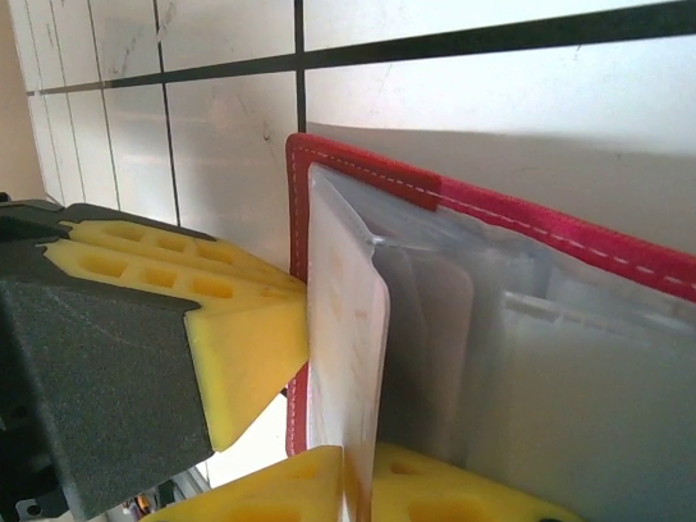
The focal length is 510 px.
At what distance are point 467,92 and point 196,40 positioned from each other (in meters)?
0.12

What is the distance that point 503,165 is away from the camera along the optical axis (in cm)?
8.5

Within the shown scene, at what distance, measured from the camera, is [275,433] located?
0.18m

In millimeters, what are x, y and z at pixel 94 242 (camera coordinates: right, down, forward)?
(-61, -4, 120)

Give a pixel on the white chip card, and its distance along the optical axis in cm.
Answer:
(348, 342), 8.6 cm

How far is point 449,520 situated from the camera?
0.226ft

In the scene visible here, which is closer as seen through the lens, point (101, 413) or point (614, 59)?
point (614, 59)

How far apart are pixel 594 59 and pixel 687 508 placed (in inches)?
2.32

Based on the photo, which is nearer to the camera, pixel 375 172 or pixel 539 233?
pixel 539 233

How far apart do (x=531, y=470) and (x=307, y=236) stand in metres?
0.08

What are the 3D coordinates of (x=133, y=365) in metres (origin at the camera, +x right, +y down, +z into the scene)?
(-0.043, 0.021, 0.099)

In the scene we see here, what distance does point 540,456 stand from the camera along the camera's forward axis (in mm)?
72

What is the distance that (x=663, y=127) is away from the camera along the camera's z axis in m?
0.07

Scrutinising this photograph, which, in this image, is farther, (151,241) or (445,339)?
(151,241)

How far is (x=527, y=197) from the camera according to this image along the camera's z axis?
82mm

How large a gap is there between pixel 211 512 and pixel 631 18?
0.275 ft

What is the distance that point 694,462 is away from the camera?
2.31 inches

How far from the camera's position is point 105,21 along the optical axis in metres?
0.25
